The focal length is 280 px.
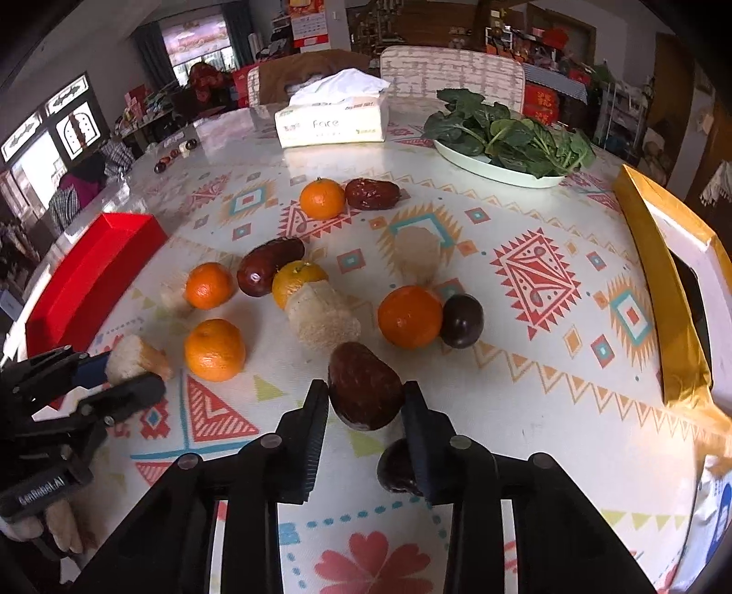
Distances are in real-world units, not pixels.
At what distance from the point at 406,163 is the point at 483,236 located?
0.134 meters

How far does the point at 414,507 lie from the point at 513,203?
251 millimetres

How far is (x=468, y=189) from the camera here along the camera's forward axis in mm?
233

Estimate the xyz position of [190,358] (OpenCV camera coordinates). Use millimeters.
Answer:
(-93, 24, 132)

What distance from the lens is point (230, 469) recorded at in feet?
0.219

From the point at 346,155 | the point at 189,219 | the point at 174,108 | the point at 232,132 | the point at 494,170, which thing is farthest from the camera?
the point at 174,108

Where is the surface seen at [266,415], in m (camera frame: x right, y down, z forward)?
(-0.052, 0.054, 0.138)

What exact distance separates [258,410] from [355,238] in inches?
5.45

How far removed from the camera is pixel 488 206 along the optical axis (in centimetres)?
21.7

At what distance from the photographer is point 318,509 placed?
10.9cm

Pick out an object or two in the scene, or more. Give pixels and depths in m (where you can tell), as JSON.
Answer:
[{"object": "gold box", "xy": [664, 283]}, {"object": "orange", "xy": [410, 315], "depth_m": 0.130}, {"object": "dark plum", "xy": [462, 320], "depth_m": 0.132}, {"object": "tissue box", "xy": [332, 121], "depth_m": 0.286}, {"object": "dark red date", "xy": [364, 386], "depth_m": 0.108}]

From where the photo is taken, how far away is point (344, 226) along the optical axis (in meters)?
0.215

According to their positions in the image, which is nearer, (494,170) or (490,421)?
(490,421)

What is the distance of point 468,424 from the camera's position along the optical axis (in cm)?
12.5

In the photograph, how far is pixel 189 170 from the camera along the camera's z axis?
0.368 m

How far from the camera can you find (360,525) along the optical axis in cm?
10.3

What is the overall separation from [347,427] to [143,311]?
0.205m

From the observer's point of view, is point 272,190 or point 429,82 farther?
point 429,82
